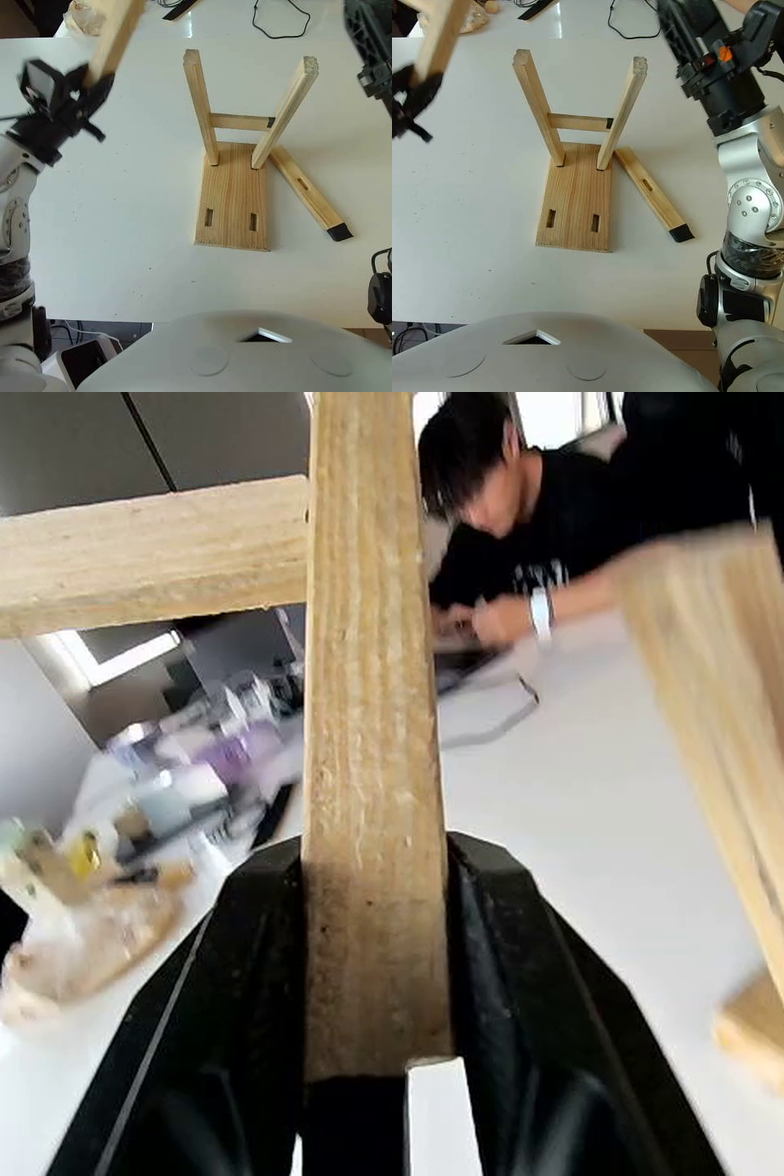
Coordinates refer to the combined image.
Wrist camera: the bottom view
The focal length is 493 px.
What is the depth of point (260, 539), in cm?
11.5
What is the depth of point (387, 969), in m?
0.075
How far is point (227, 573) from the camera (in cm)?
11.4
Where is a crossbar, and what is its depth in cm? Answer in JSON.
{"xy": [72, 556], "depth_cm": 11.8}
